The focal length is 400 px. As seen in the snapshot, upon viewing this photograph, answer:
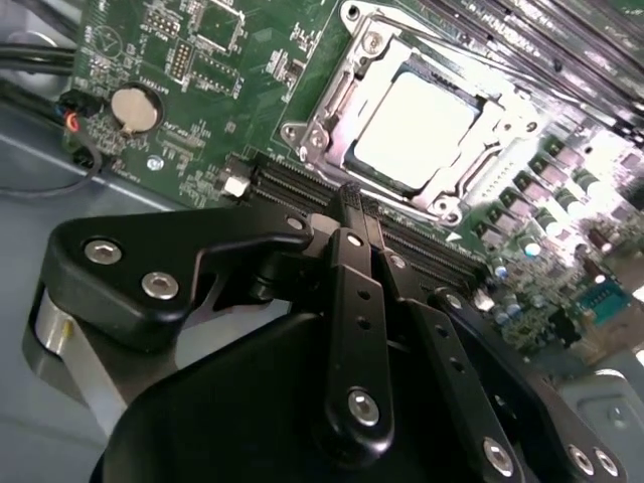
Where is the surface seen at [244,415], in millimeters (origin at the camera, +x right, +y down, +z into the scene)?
(-12, 27, 61)

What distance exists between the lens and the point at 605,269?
220 mm

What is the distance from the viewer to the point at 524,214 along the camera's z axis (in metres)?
0.198

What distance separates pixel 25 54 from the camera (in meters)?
0.178

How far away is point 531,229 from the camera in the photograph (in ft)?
0.690

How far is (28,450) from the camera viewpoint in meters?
0.106

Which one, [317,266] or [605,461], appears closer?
[605,461]

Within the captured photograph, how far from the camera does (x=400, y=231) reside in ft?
0.694

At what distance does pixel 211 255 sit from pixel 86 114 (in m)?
0.129

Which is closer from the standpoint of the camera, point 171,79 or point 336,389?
point 336,389

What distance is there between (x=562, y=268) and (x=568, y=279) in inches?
0.40

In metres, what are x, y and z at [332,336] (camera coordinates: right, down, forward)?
(0.002, 0.018, 0.075)

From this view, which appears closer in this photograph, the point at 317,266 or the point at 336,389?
the point at 336,389

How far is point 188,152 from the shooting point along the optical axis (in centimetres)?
19.3

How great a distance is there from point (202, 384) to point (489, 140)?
0.167m

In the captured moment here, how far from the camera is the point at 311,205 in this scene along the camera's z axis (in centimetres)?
20.5

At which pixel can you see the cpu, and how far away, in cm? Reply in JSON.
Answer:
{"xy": [415, 128], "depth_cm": 17.4}

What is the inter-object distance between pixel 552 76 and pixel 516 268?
103 millimetres
